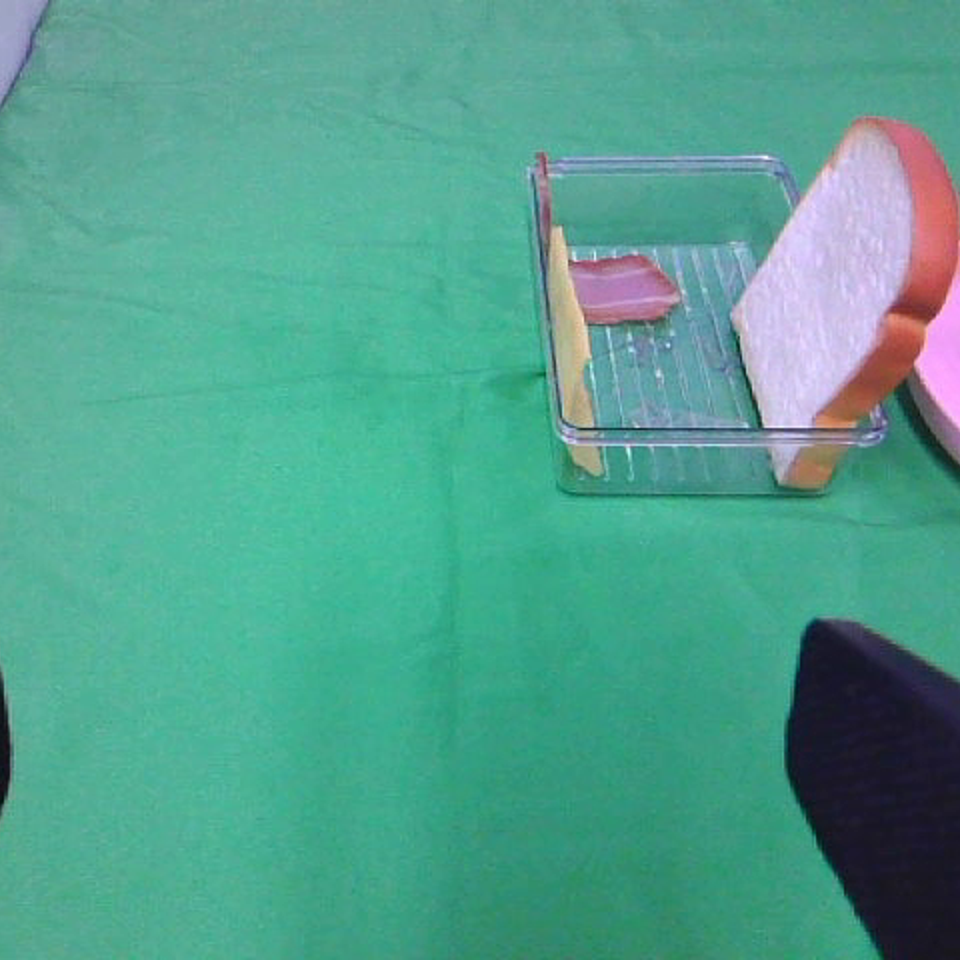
If the crust at 935,209 were nudged slightly to the right from the camera's view, would the crust at 935,209 and the bacon at 621,289 end up further apart or closer together? Further apart.
Placing a thin print of this photo face up on a lightbox and looking down, which side would the crust at 935,209 appear on: left or right? Right.
